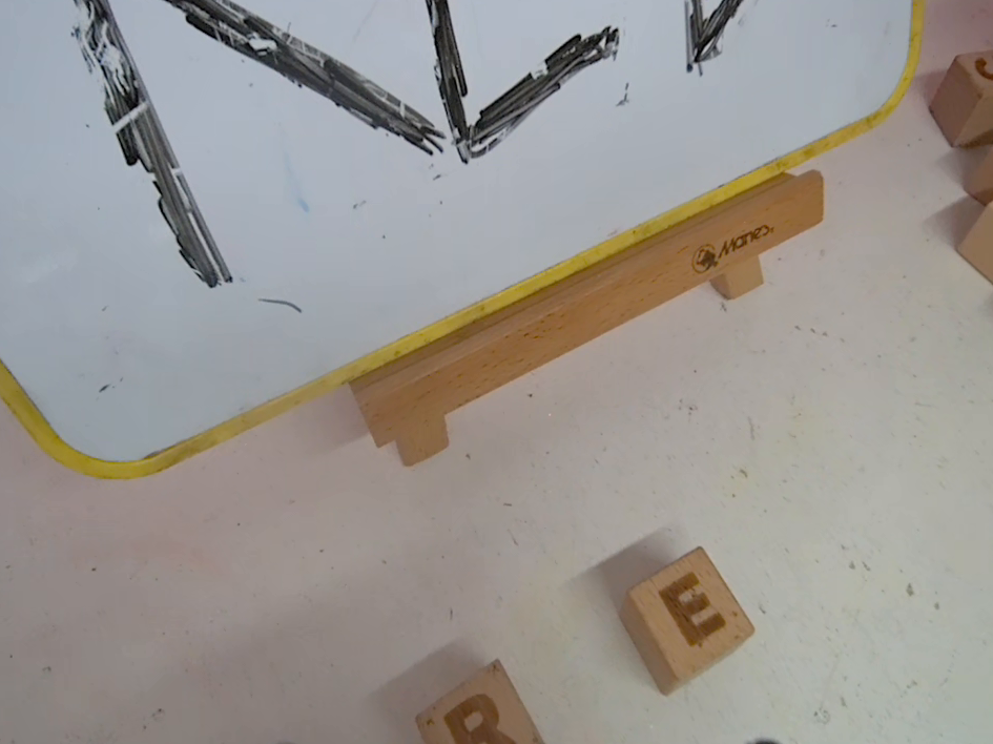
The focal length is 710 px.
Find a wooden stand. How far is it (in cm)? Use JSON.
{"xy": [710, 250], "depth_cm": 25.7}
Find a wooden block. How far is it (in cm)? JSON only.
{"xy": [479, 731], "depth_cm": 20.4}
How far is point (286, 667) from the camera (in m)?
0.242
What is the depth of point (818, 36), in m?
0.262
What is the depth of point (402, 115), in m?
0.210
